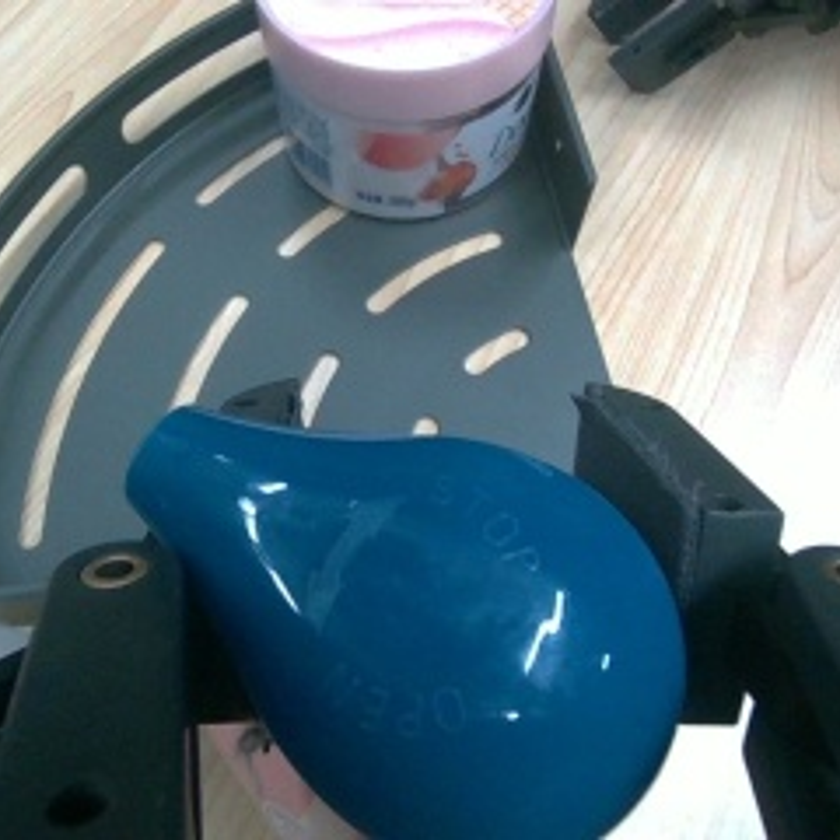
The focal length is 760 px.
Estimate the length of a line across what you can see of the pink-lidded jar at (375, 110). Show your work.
True size ≈ 8.3 cm
Endpoints: (281, 110), (530, 110)
Size in the image = 530 − 281 = 249 px
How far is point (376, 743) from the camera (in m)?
0.070
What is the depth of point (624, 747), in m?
0.069
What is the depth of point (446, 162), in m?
0.252
